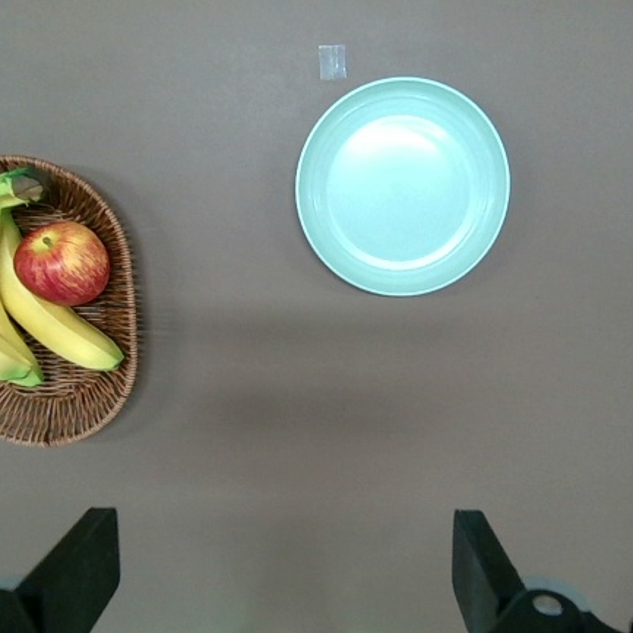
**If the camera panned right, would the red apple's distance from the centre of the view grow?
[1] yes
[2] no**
1

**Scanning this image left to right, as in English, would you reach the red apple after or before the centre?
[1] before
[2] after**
1

